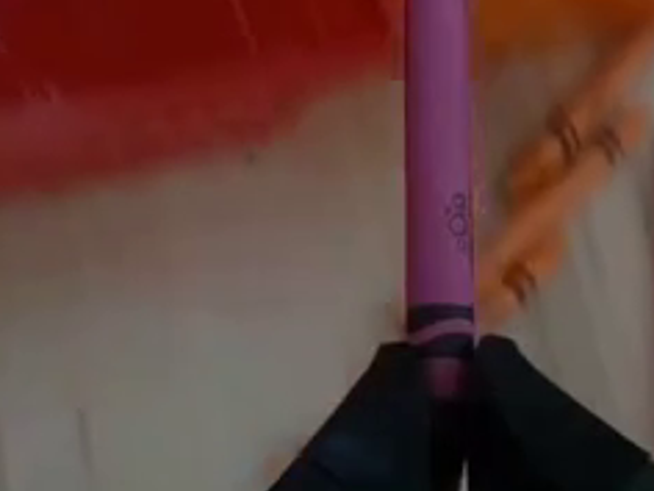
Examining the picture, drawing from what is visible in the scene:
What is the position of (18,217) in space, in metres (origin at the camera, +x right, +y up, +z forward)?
(-0.066, 0.006, 0.193)

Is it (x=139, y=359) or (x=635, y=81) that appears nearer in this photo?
(x=139, y=359)

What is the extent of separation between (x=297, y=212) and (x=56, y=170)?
2.10 inches

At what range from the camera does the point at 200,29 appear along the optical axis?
21.3 centimetres

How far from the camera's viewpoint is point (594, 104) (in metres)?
0.23

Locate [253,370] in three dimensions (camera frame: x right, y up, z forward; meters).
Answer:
(-0.016, -0.027, 0.193)

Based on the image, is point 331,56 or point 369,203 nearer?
point 331,56

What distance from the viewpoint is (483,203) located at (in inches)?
8.52

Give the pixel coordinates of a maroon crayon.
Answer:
(436, 87)

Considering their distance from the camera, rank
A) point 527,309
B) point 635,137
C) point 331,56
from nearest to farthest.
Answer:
1. point 331,56
2. point 527,309
3. point 635,137

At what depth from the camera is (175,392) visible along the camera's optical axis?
0.19 m

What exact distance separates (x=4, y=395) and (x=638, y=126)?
0.17 meters

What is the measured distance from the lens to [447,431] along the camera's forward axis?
98 mm

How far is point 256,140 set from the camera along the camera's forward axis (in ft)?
0.68

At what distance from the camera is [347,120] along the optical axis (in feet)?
0.71

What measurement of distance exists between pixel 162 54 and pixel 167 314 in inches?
2.42

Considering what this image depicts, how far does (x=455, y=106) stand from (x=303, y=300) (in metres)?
0.10

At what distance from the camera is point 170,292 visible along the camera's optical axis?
0.19 m
